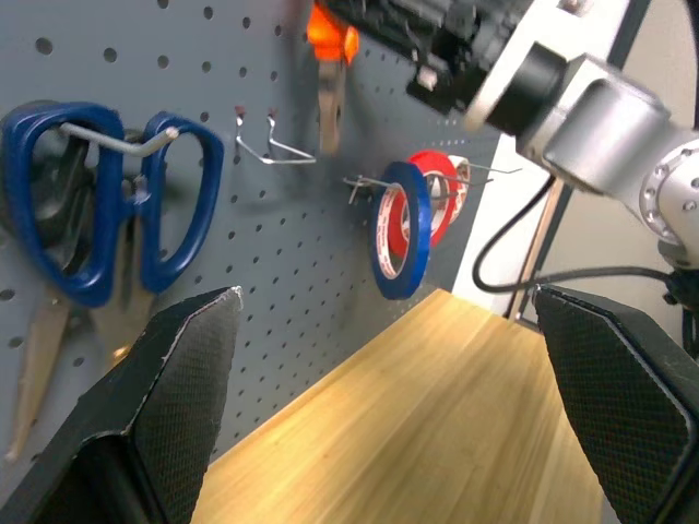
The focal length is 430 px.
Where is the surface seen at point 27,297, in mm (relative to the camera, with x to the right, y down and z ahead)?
(-129, 13, 172)

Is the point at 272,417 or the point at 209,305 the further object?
the point at 272,417

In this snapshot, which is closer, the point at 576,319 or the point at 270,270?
the point at 576,319

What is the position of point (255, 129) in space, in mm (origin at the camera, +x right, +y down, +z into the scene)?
(-54, -79, 249)

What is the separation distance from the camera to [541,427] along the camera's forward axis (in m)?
0.47

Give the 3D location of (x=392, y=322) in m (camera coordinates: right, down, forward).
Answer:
(0.059, 0.077, 0.584)

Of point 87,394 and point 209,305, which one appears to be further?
point 209,305

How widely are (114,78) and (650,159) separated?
237 millimetres

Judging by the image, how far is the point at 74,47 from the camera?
161mm

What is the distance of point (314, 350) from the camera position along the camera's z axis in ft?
1.40

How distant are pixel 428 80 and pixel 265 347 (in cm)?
24.2

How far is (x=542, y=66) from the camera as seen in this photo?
189mm

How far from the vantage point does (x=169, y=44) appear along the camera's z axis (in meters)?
0.19

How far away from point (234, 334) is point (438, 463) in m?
0.36

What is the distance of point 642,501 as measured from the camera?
0.07 metres

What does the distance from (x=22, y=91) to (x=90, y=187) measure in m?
0.04

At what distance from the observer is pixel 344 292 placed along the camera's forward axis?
16.84 inches

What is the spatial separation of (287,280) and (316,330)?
0.09 metres

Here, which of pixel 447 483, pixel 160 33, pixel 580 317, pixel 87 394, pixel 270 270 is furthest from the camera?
pixel 447 483

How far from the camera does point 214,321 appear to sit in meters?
0.09

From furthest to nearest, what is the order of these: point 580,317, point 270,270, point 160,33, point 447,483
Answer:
1. point 447,483
2. point 270,270
3. point 160,33
4. point 580,317

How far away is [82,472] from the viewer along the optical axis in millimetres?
55

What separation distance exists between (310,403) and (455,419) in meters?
0.15
